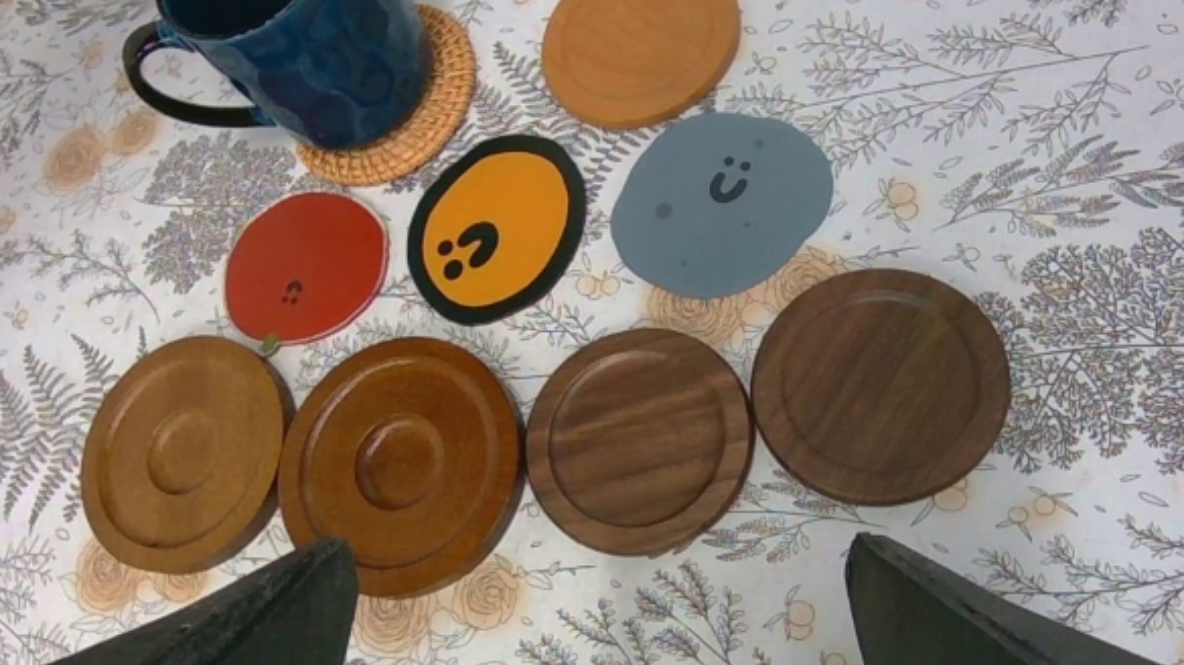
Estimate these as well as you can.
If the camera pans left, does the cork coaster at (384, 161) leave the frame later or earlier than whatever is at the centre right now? later
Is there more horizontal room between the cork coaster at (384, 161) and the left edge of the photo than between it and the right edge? no
